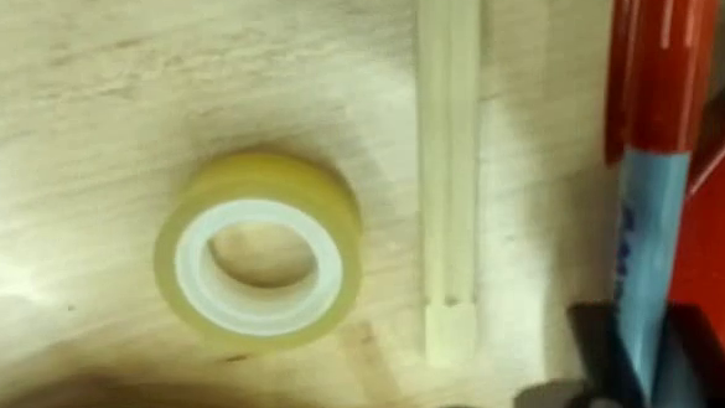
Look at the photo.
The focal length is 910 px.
Quick one: depth of the spot at pixel column 718, row 35?
[A] 0.09 metres
[B] 0.19 metres
[C] 0.06 metres
[D] 0.13 metres
B
Compute the depth of the red-capped marker near column 667, row 91 in camera coordinates.
[A] 0.27 metres
[B] 0.07 metres
[C] 0.52 metres
[D] 0.14 metres
D
Estimate the camera's range to the spot at pixel column 330, row 129.
[A] 0.14 metres
[B] 0.20 metres
B
Camera distance of the spot at pixel column 298, row 30?
[A] 0.19 metres
[B] 0.09 metres
[C] 0.04 metres
A
Tell me which of the spot at pixel column 559, row 350 and the spot at pixel column 570, row 76 sits nearer to the lens.
[A] the spot at pixel column 559, row 350
[B] the spot at pixel column 570, row 76
B
